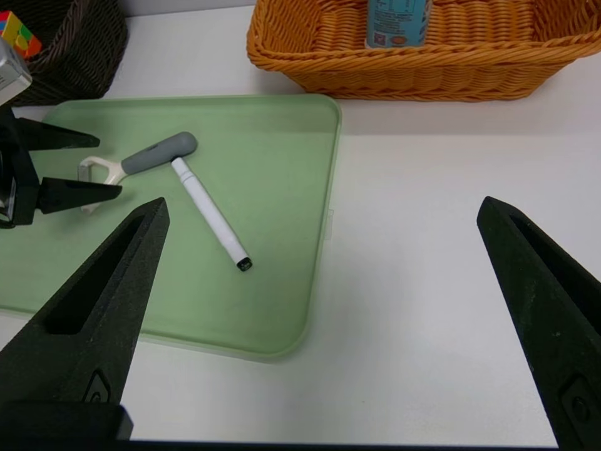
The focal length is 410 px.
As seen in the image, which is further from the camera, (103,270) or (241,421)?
(241,421)

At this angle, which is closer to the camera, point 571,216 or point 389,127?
point 571,216

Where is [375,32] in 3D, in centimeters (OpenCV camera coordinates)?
(7.0, -18.2, 38.5)

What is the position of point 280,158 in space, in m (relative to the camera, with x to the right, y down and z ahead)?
(-0.021, -0.068, 0.415)

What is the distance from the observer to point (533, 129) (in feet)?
1.23

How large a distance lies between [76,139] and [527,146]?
44.4cm

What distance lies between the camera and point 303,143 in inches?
16.44

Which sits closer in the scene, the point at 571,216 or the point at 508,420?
the point at 508,420

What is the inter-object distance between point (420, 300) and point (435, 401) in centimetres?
7.5

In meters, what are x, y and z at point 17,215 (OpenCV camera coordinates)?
(-0.236, -0.008, 0.328)

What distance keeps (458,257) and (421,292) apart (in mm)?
42

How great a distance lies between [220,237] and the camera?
37.7 centimetres

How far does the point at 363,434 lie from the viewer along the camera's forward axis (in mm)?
294

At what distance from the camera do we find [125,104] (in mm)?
490

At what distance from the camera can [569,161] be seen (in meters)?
0.35

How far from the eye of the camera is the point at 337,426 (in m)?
0.30

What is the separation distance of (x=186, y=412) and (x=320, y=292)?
0.482ft

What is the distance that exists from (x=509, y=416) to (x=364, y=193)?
0.21m

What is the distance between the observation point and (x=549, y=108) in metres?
0.38

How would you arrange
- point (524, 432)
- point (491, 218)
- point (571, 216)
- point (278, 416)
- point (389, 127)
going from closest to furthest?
point (491, 218) < point (524, 432) < point (278, 416) < point (571, 216) < point (389, 127)

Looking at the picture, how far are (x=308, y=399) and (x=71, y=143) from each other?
0.35m

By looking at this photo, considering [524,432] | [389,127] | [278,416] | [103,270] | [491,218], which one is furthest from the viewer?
[389,127]

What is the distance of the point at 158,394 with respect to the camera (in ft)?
1.10
